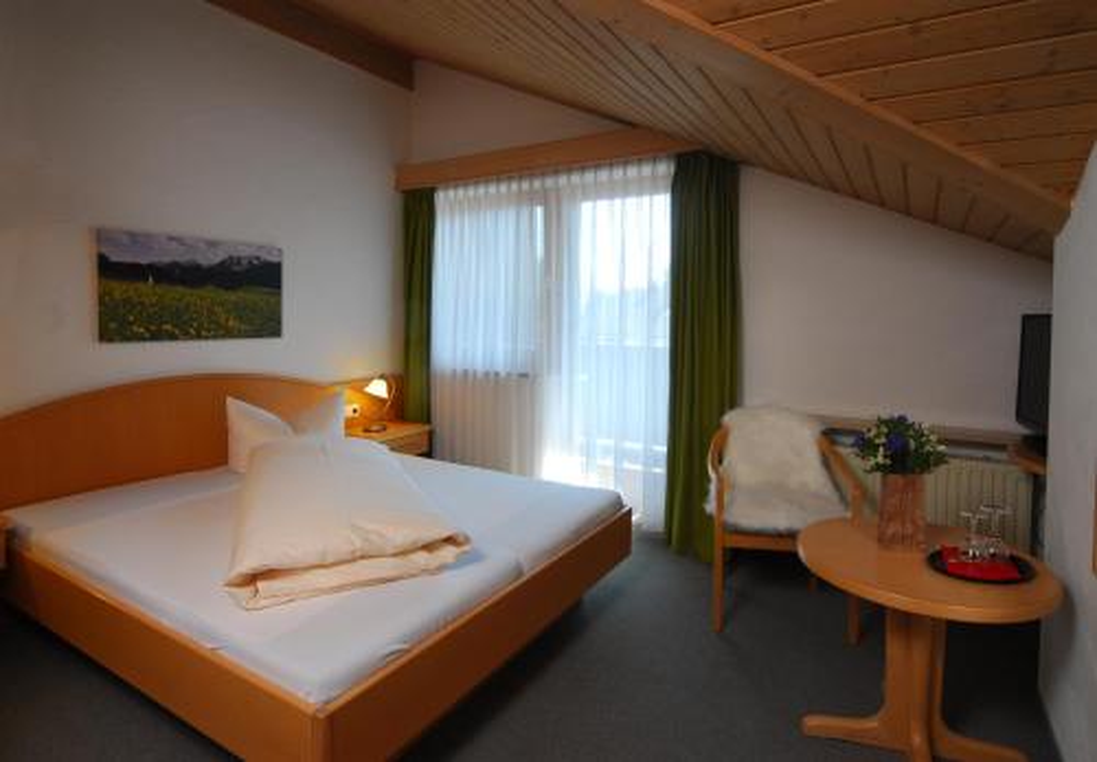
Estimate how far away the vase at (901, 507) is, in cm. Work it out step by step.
Opposite edges: (901, 474), (901, 548)
Physical size ≈ 24.7 cm
Apparent size = 548 - 474 = 74 px
Focal length ≈ 630 px
Depth = focal length · physical size / apparent size = 630 · 24.7 / 74 = 210.3 cm
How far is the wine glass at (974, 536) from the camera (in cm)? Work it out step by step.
Opposite edges: (974, 509), (975, 559)
Physical size ≈ 15.7 cm
Apparent size = √((975 - 974)² + (559 - 509)²) = 50 px
Depth = focal length · physical size / apparent size = 630 · 15.7 / 50 = 197.8 cm
